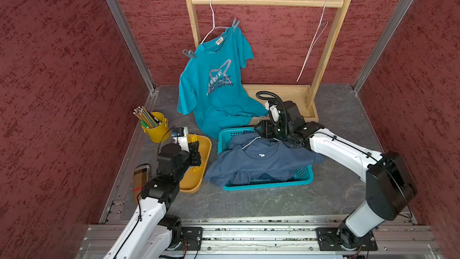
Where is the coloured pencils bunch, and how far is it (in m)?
(148, 119), 0.926 m
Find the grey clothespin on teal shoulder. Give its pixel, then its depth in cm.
(190, 53), 70.9 cm
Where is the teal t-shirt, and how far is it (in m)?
(213, 86), 0.993 m
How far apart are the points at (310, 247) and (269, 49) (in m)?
0.841
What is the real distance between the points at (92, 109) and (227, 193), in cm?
60.1
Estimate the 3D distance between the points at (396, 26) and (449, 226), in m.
0.786
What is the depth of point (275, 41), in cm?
102.6
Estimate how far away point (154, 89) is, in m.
1.251
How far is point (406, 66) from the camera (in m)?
0.899
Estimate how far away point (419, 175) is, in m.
0.825
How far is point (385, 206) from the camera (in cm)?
45.5
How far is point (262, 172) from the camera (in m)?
0.819
